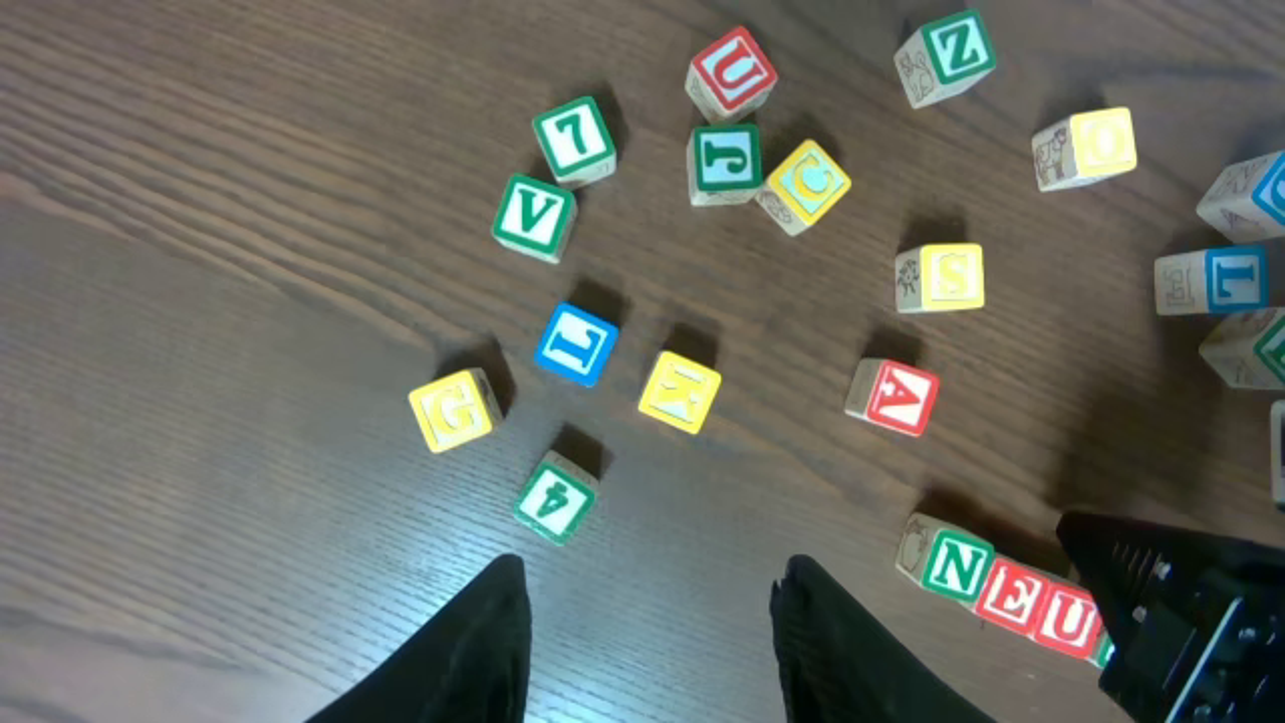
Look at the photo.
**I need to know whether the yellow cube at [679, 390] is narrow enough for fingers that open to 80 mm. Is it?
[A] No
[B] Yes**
[B] Yes

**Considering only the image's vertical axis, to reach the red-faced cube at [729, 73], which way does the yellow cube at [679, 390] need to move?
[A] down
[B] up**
[B] up

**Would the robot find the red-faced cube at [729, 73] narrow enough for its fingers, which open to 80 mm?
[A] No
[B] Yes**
[B] Yes

